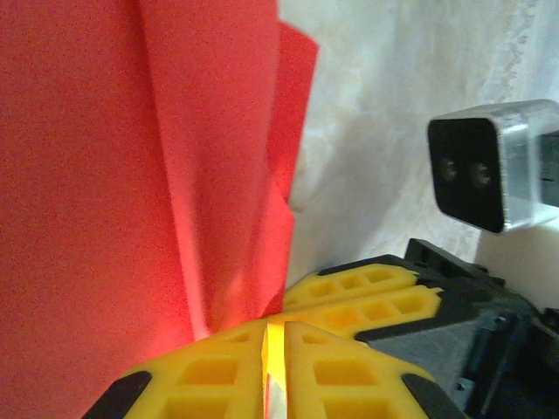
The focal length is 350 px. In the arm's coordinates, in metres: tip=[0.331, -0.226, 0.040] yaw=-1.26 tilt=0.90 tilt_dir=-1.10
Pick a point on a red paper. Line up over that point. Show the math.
Red paper: at (146, 220)
Where the gripper would land: (221, 307)
Gap right in the image: about -0.020 m
Gap up in the image: about 0.034 m
Image right, in the arm's axes = (cos(yaw), sin(yaw)) = (cos(-1.26), sin(-1.26)) = (0.306, -0.952)
Image up, in the arm's axes = (-sin(yaw), cos(yaw)) = (0.952, 0.306)
Move = gap right * image right + gap up * image up = -0.020 * (0.306, -0.952) + 0.034 * (0.952, 0.306) = (0.026, 0.029) m
Target = tip + move = (0.331, -0.226) + (0.026, 0.029) = (0.357, -0.197) m
Distance to move = sqrt(0.026^2 + 0.029^2) = 0.039 m
Lined up already (within 0.02 m)? 0.039 >= 0.02, so no
